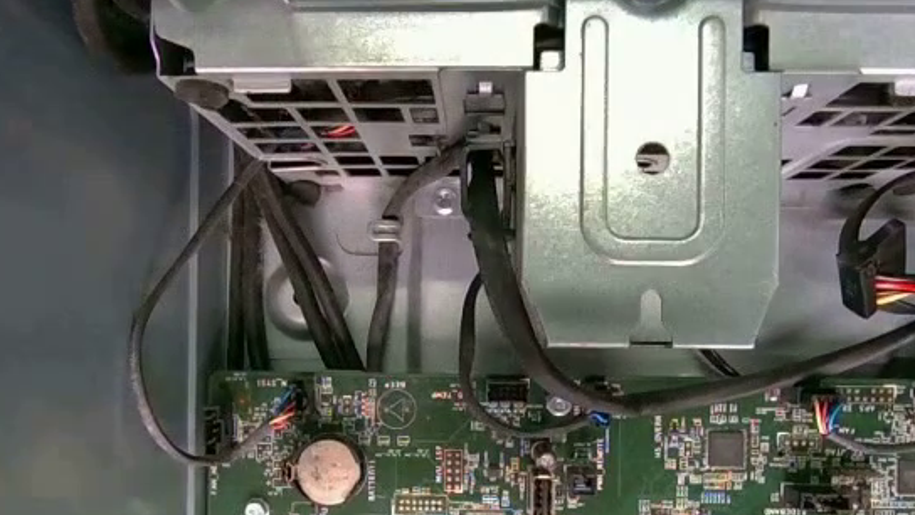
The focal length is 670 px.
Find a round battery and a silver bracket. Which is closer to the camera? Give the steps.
Round battery: at (330, 470), depth ≈ 20.2 cm
Silver bracket: at (648, 152), depth ≈ 12.5 cm
Compare the depths: 12.5 < 20.2
Closer to the camera: silver bracket
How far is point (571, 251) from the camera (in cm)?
12.5
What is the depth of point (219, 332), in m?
0.218
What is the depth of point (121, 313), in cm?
16.6
